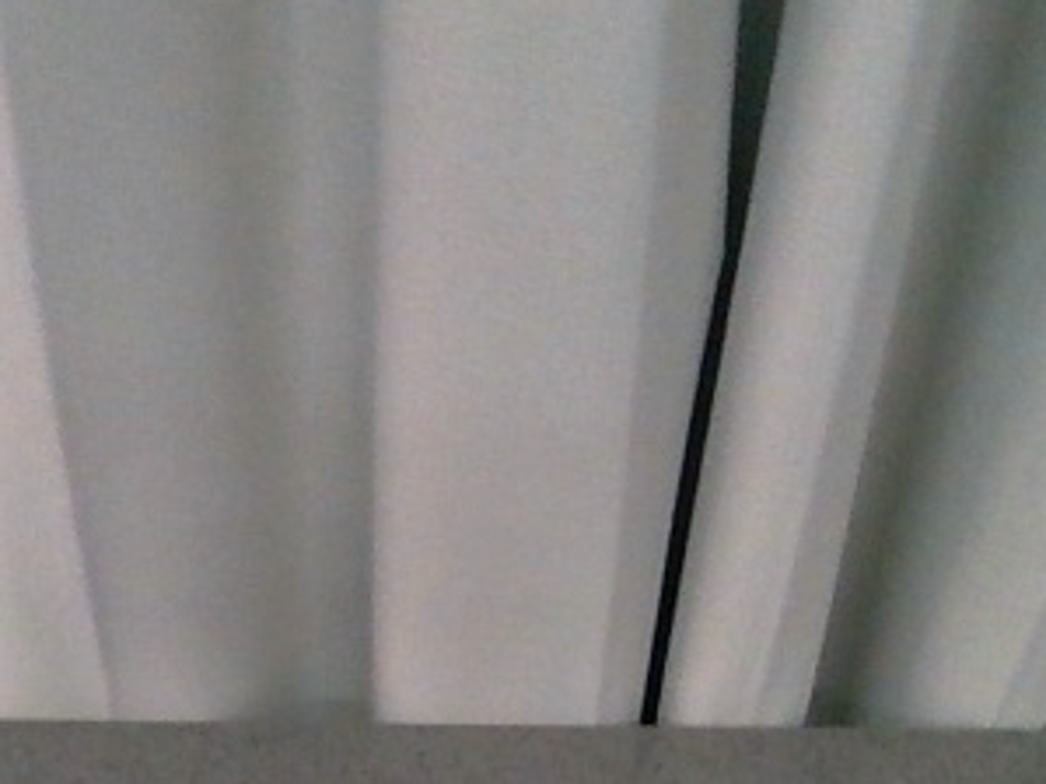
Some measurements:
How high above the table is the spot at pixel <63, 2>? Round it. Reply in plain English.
Its height is 0.30 meters.
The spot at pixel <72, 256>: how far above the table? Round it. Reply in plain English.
Its height is 0.22 meters.
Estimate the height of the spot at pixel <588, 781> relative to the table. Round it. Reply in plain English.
Its height is 0.00 meters.
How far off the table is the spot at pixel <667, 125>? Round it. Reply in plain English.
It's 0.27 meters up.
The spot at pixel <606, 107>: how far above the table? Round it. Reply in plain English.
It's 0.27 meters up.
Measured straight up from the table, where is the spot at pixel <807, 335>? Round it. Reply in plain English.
Its height is 0.19 meters.
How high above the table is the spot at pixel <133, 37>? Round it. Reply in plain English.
Its height is 0.29 meters.
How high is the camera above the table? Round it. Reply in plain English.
The camera is at 0.38 meters.
